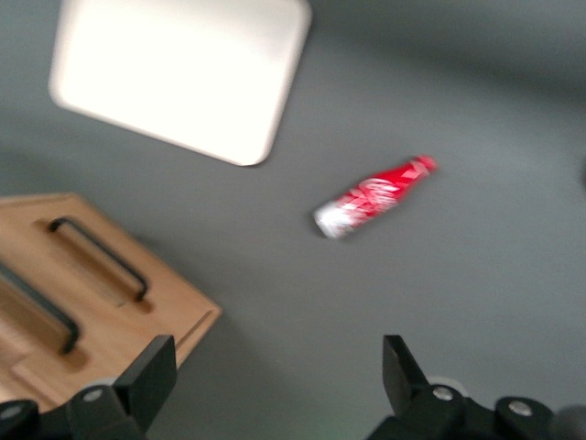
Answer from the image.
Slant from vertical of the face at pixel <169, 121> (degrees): 89
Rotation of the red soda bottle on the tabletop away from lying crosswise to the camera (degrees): 33
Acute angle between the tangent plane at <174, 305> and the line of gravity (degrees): 1
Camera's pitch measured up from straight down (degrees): 11
